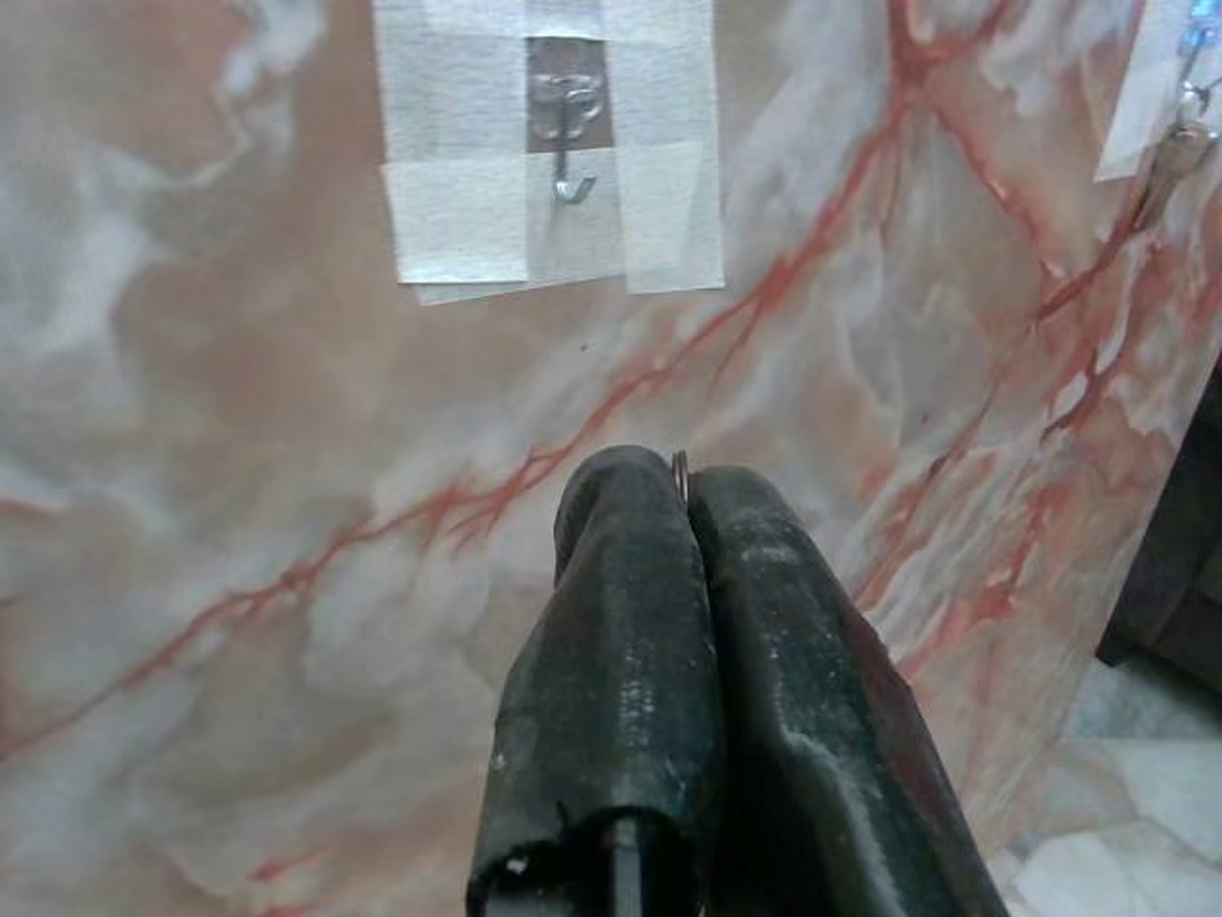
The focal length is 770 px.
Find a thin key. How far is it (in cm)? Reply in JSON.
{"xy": [1190, 142], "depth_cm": 37.0}
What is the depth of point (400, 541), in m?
0.224
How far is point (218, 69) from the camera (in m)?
0.156
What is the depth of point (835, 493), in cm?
33.0
